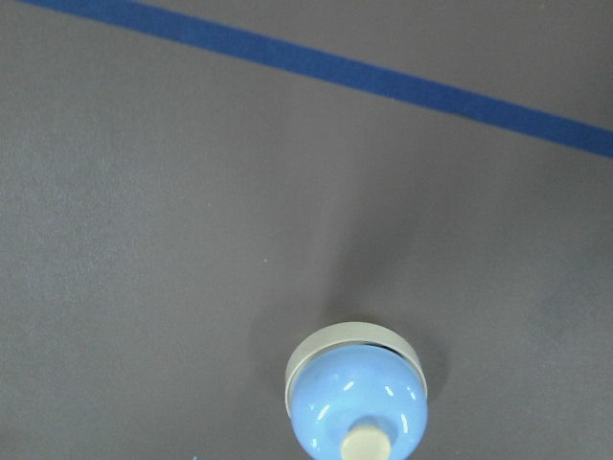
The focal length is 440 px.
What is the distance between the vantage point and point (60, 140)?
0.18 m

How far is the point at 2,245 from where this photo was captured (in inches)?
7.65

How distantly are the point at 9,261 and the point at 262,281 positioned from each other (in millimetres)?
113

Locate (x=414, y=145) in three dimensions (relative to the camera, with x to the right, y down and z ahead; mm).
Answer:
(44, -35, 181)

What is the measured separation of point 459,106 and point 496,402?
147 mm

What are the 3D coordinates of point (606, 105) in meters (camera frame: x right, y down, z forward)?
(0.120, -0.050, 0.176)

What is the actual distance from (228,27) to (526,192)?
13.8cm

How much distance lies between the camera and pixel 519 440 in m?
0.23

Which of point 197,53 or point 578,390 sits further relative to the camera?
point 578,390

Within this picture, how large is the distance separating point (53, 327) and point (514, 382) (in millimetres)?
224

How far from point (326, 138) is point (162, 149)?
67mm

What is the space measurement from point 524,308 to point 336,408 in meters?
0.10

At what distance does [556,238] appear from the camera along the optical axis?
19.5 centimetres

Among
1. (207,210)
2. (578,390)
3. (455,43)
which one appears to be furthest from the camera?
(578,390)

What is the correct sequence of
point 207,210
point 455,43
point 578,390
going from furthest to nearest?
point 578,390
point 207,210
point 455,43

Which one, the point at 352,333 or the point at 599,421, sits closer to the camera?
the point at 352,333

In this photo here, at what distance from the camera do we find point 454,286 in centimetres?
20.2

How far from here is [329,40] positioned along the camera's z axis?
169mm

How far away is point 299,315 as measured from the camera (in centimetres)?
20.6

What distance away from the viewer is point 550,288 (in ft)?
0.67

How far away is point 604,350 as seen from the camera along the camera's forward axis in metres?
0.21

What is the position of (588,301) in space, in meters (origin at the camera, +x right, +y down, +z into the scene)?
(0.130, 0.032, 0.205)

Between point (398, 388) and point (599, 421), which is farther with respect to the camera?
point (599, 421)
